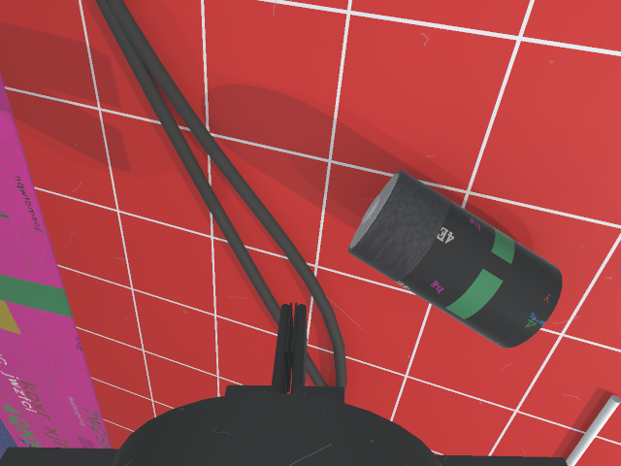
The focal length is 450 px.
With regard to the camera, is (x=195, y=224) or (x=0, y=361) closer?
(x=195, y=224)

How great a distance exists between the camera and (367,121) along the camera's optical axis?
0.15 metres

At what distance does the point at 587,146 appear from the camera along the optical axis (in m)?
0.14

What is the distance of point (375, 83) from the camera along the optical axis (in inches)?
5.71

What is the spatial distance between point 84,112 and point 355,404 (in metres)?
0.19

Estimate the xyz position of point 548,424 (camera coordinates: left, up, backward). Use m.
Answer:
(-0.106, -0.085, -0.199)

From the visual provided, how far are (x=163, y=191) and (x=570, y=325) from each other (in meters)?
0.17

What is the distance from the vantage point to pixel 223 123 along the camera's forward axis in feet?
0.56

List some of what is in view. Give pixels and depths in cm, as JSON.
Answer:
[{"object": "battery", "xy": [457, 262], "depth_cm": 13.5}]

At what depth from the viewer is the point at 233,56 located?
155mm

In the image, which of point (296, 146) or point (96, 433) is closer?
point (296, 146)

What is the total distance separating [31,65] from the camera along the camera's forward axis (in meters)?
0.18

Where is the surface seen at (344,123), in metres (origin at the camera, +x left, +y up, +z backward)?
(-0.012, 0.038, -0.155)

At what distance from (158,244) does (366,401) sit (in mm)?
132

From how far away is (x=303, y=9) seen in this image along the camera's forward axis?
14.0cm

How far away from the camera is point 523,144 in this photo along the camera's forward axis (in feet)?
0.46

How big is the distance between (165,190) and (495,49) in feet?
0.46

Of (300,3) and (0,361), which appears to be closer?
(300,3)
